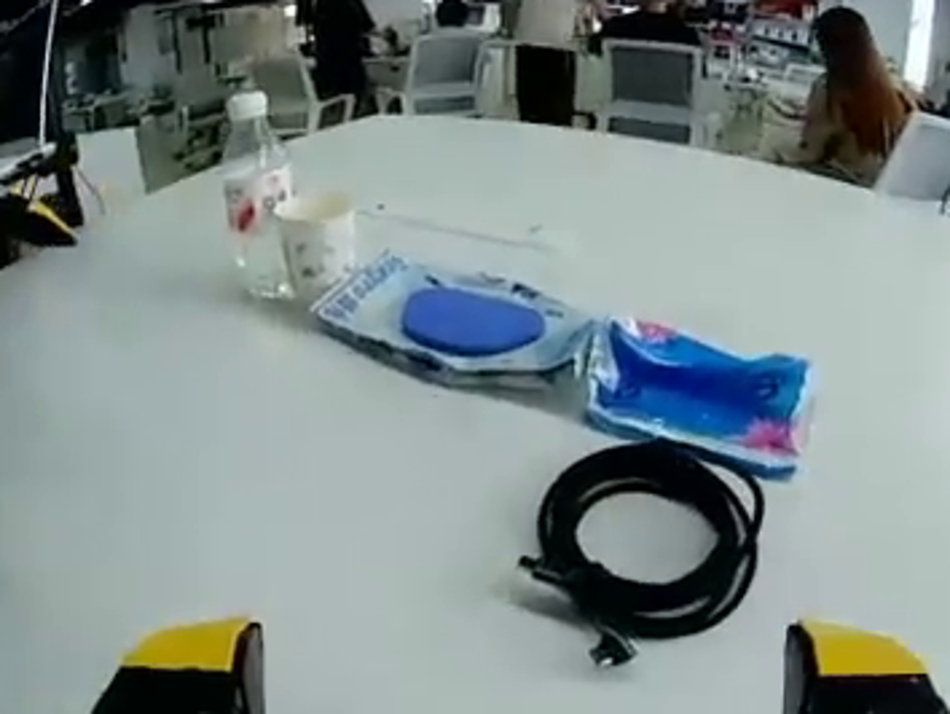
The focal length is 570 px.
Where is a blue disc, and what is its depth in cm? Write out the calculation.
Location: (460, 323)
Edges: (400, 312), (544, 334)
Apparent size = sqrt((544 - 400)**2 + (334 - 312)**2) = 146 px
Actual size ~ 11.0 cm
Depth = focal length * actual size / apparent size = 570 * 11.0 / 146 = 42.9 cm
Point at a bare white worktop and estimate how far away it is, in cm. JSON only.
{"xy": [162, 476], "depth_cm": 29.0}
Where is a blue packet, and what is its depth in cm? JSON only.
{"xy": [701, 395], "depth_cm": 33.9}
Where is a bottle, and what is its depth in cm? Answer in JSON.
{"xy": [256, 194], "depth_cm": 41.2}
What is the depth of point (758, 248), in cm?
57.8
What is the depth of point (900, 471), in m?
0.29
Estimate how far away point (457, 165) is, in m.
0.83
